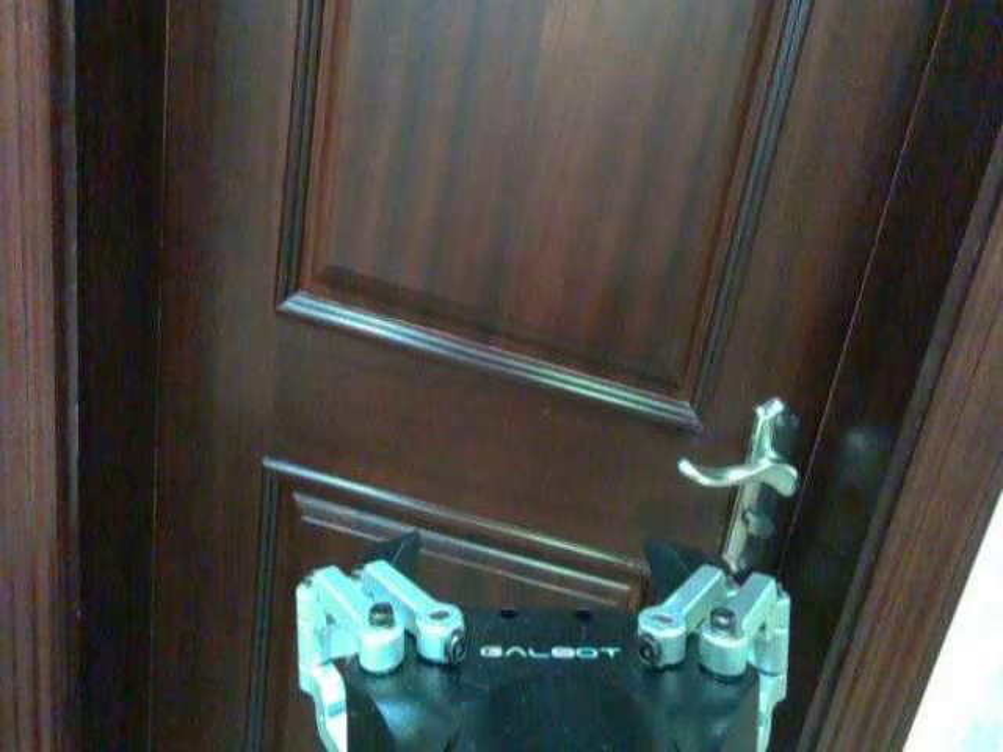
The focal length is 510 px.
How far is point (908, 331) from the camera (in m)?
0.443
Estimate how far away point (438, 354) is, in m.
0.528
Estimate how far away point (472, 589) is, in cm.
57.8
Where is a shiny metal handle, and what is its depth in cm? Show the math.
Position in the image: (768, 470)
Endpoints: (678, 465), (798, 479)
Span in the image = √((798 − 678)² + (479 − 465)²) = 121 px
True span ≈ 11.7 cm
Distance = focal length × true span ÷ span in the image = 510 × 11.7 ÷ 121 = 49.3 cm
